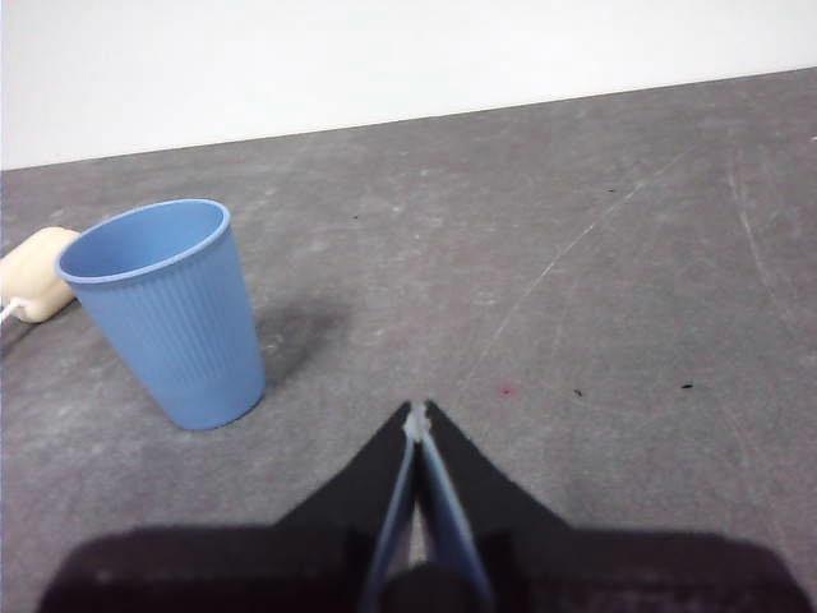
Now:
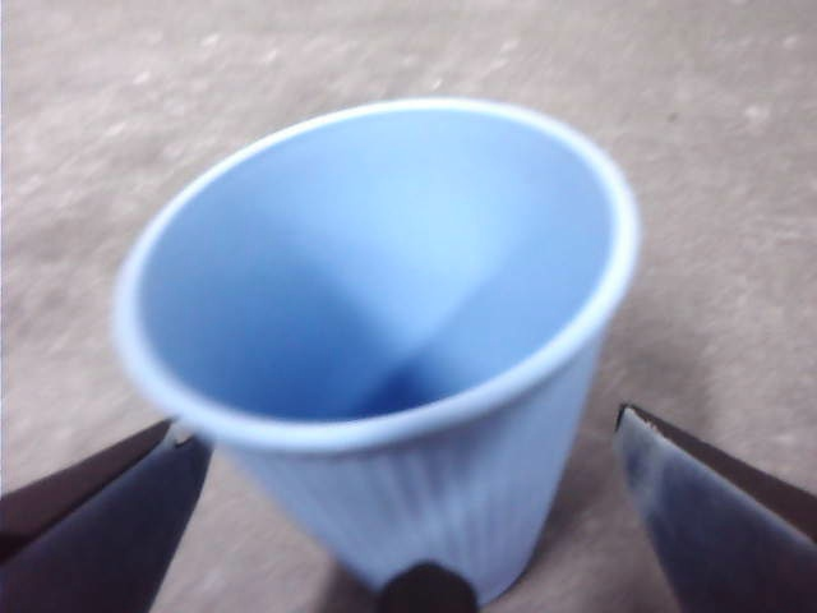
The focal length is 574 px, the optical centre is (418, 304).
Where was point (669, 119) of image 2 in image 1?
[353, 218]
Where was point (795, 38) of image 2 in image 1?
[427, 170]
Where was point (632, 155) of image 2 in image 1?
[332, 237]
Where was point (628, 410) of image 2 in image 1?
on the gripper
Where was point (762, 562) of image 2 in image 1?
on the gripper
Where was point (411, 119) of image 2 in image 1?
[165, 206]
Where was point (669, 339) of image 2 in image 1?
[335, 309]
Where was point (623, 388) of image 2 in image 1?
[310, 332]
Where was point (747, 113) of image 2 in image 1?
[393, 209]
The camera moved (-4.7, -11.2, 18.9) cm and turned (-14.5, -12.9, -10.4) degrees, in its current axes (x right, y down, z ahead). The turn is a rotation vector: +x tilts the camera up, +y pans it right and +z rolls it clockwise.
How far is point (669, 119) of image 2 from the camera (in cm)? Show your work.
Same point in image 1: (353, 218)
Lens distortion: small
With the camera's turn undone = (353, 218) rotated by (14.5, 12.9, 10.4) degrees = (515, 61)
Shift in x = 515 - 669 = -154 px
Pixels from centre = 515 - 418 = 97 px
Depth = (focal length * move right - pixels from centre * move ahead) / shift = (574 * (-4.7) - 97 * 18.9) / (-154) = (-2697.8 - 1833.3) / (-154) = -4531.1 / (-154) = 29.4 cm
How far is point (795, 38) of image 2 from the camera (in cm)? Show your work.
Same point in image 1: (427, 170)
Lens distortion: small
With the camera's turn undone = (427, 170) rotated by (14.5, 12.9, 10.4) degrees = (609, 13)
Shift in x = 609 - 795 = -186 px
Pixels from centre = 609 - 418 = 191 px
Depth = (focal length * move right - pixels from centre * move ahead) / shift = (574 * (-4.7) - 191 * 18.9) / (-186) = (-2697.8 - 3609.9) / (-186) = -6307.7 / (-186) = 33.9 cm
